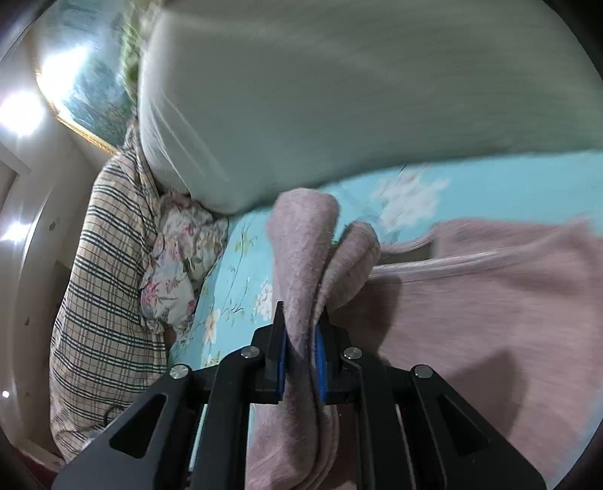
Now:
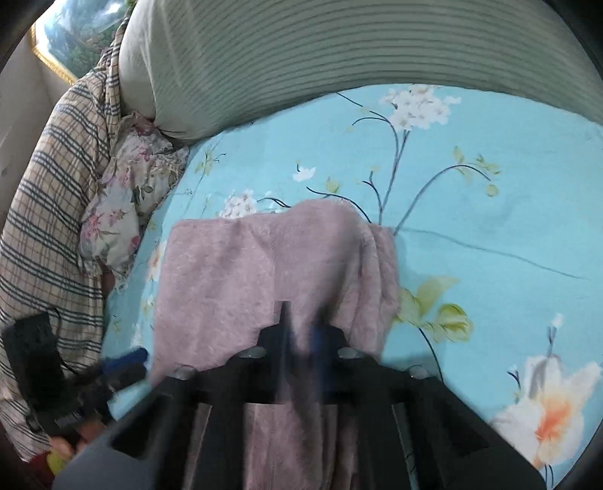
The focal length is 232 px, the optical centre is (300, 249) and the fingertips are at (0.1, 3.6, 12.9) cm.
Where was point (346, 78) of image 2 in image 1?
[342, 169]
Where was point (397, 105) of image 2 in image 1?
[387, 200]
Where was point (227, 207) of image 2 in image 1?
[263, 292]
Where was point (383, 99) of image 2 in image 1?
[376, 192]
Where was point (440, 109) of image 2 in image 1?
[427, 199]
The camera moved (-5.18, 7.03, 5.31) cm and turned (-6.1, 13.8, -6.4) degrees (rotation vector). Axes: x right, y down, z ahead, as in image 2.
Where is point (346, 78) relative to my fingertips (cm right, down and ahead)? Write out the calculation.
Match in image 1: (342, 169)
Lens distortion: too large to triangulate
Estimated depth ≈ 20.6 cm
Right of the camera ≈ 5.2 cm
Down from the camera ≈ -19.3 cm
From the fingertips = (right, down, depth) − fingertips = (5.2, -19.3, 20.6) − (0.1, 3.6, 12.9) = (5.1, -22.9, 7.7) cm
Between the fingers? no
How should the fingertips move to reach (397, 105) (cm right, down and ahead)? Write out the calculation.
Match in image 1: (387, 200)
Lens distortion: too large to triangulate
Estimated depth ≈ 17.8 cm
Right of the camera ≈ 9.4 cm
Down from the camera ≈ -13.9 cm
From the fingertips = (right, down, depth) − fingertips = (9.4, -13.9, 17.8) − (0.1, 3.6, 12.9) = (9.3, -17.5, 4.9) cm
Between the fingers? no
